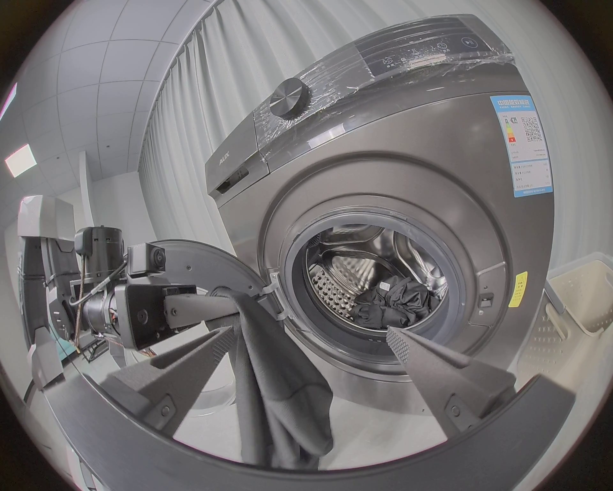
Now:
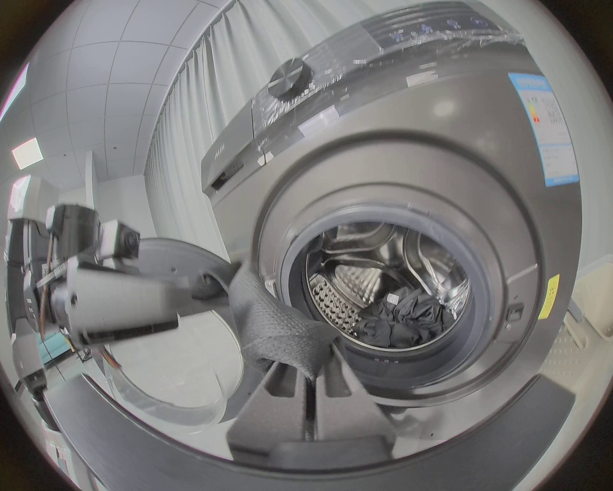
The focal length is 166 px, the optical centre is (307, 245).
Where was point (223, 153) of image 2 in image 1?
[227, 160]
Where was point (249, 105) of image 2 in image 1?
[250, 117]
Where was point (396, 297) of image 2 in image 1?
[387, 285]
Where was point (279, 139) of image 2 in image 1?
[282, 153]
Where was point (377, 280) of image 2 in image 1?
[371, 269]
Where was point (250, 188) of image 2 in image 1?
[255, 194]
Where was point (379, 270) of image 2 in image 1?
[373, 261]
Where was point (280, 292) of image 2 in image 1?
[284, 283]
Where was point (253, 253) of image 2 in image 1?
[259, 250]
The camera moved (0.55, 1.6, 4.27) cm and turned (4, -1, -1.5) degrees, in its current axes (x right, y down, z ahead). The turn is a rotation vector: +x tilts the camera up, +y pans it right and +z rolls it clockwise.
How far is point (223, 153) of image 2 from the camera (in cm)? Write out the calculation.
In image 1: (227, 160)
Lens distortion: too large to triangulate
Depth: about 26.0 cm
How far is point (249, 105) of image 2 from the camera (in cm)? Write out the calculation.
In image 1: (250, 117)
Lens distortion: too large to triangulate
Depth: about 20.7 cm
